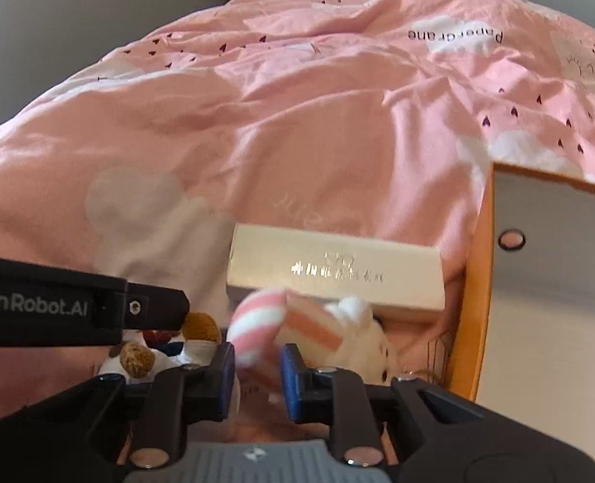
Of the surface at column 255, row 338 and the pink duvet located at column 264, row 133, which sits deeper in the scene?
Answer: the pink duvet located at column 264, row 133
How far does the surface at column 53, row 21 sit from the pink duvet located at column 264, row 133? Round it.
Answer: approx 1.34 metres
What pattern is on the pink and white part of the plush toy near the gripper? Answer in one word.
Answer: Stripes
Which is further off, the surface at column 301, row 192 or the surface at column 53, row 21?
Answer: The farther one is the surface at column 53, row 21.
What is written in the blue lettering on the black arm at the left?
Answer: The lettering on the black arm is pale grey or white, not blue, and the visible part ends in "Robot.AI".
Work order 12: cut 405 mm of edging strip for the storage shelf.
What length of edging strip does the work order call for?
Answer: 405 mm
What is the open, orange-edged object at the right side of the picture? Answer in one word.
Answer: Box
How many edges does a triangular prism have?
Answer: A triangular prism has nine edges.
